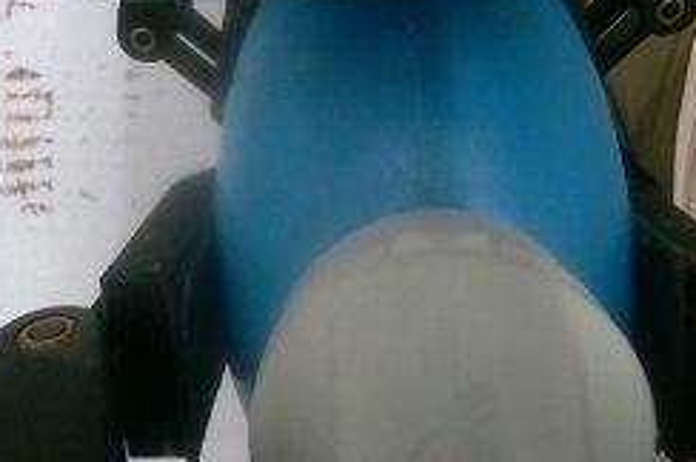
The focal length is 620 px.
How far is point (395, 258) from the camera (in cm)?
6.2
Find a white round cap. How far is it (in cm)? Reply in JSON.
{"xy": [452, 397], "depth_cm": 5.5}
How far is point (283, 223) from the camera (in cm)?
7.6
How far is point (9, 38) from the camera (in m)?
0.304
